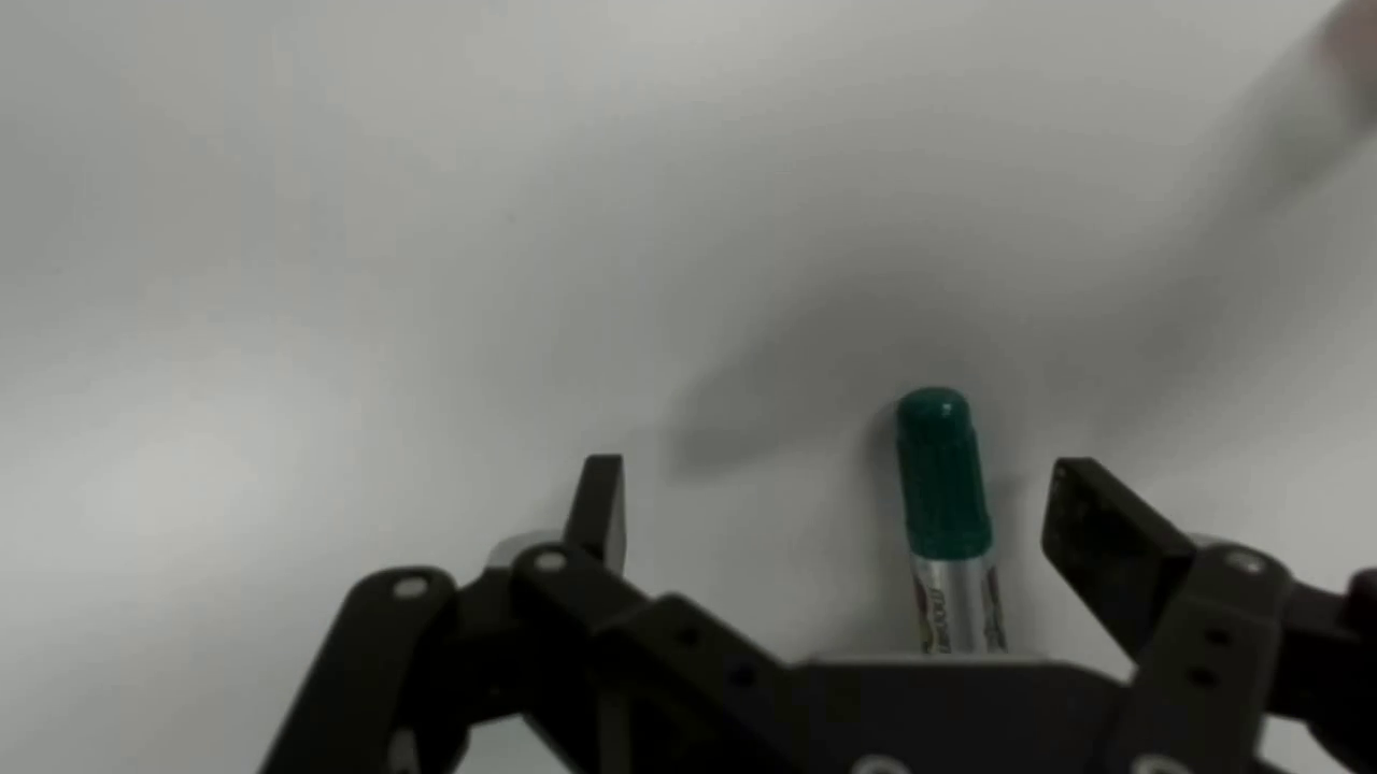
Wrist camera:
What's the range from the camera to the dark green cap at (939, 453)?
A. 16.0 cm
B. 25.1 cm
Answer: A
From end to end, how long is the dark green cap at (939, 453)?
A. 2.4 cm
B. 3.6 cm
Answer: B
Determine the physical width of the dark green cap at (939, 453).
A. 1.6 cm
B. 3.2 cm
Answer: A
